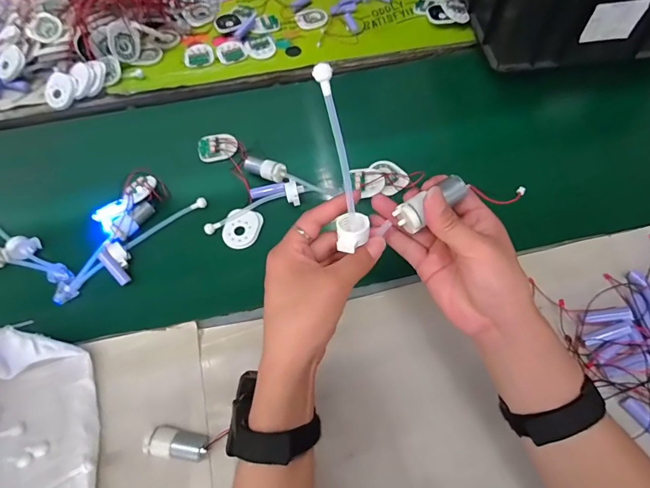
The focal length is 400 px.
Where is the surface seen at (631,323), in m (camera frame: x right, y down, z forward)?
(0.344, 0.090, 0.445)

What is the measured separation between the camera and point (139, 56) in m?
0.703

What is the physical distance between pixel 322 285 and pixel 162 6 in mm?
699

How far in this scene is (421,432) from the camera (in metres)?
0.405

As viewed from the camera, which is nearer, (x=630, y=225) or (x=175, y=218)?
(x=175, y=218)

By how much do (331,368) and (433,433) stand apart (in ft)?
0.402

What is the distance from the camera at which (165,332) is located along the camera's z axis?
0.459 metres

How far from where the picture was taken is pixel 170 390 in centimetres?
43.6

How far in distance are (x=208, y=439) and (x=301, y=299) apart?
0.229 metres

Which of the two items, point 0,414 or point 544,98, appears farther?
point 544,98

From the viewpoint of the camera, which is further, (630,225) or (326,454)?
(630,225)

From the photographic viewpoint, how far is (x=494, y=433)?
398mm

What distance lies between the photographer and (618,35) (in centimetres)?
63.0

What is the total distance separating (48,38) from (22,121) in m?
0.148

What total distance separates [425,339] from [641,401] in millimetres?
223

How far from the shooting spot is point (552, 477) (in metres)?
0.336

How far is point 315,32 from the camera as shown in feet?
2.403

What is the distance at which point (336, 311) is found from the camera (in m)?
0.298

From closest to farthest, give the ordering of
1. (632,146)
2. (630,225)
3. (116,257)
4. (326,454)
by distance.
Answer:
(326,454)
(116,257)
(632,146)
(630,225)

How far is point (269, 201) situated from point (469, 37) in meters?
0.498

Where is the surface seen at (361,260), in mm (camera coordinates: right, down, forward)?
(30, 13, 321)

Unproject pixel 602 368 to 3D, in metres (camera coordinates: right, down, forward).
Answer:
(0.300, 0.135, 0.429)

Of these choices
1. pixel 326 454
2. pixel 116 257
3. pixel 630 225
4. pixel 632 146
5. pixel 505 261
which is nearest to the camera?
pixel 505 261
